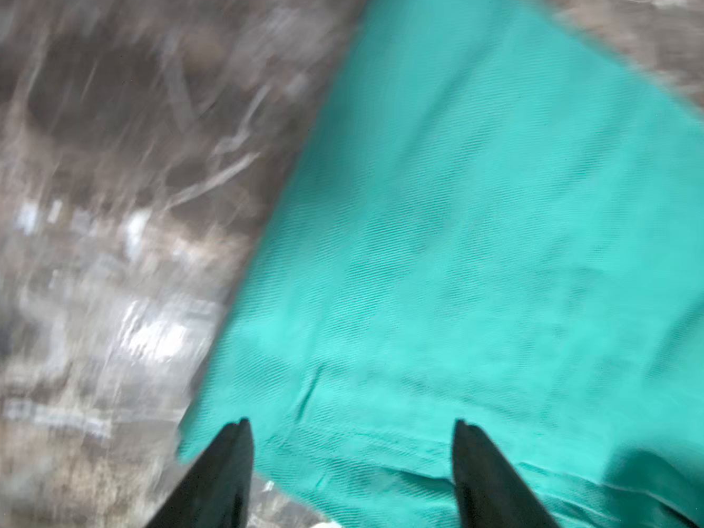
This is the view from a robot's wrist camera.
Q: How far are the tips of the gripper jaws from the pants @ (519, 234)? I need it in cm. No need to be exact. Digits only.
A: 14
